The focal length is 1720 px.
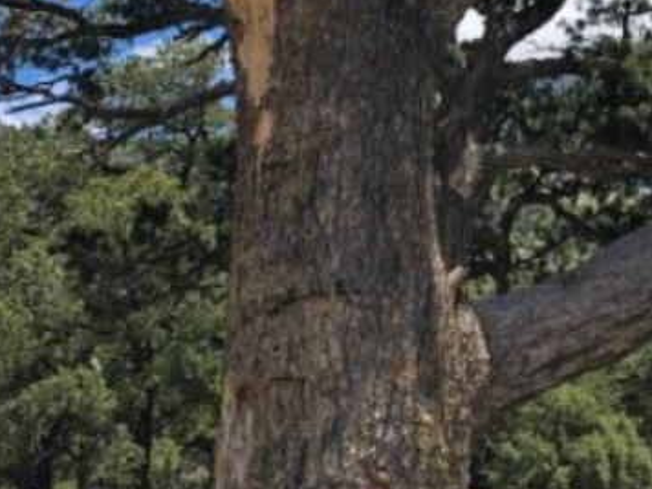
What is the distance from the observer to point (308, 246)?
4.27m

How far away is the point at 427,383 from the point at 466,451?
27cm

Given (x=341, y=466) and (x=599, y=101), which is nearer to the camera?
(x=341, y=466)

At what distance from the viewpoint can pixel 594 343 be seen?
4824 millimetres

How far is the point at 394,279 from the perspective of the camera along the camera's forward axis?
428cm

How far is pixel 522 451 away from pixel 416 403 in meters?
18.6

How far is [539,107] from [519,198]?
69 centimetres

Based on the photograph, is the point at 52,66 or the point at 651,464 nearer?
the point at 52,66

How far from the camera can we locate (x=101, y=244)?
1506cm

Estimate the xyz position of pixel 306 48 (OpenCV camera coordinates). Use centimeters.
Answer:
(-5, -50, 441)

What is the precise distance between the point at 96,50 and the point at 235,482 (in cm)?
610

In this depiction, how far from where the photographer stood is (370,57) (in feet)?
14.5

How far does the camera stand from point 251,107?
4496 millimetres

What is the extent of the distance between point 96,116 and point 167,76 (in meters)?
8.31

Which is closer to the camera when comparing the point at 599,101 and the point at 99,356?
the point at 599,101

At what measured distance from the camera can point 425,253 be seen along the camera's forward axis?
4360 millimetres

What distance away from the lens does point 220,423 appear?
442 cm

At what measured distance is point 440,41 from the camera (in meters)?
4.69

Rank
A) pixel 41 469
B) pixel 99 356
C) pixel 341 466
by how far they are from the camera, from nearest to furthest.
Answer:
pixel 341 466
pixel 99 356
pixel 41 469

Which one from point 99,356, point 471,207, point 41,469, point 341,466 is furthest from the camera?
point 41,469

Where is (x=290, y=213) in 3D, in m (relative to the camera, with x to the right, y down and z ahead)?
(-0.09, -0.08, 4.32)

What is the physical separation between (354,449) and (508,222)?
695cm

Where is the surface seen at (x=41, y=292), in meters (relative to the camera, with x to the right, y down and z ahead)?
(-3.66, 0.62, 22.54)
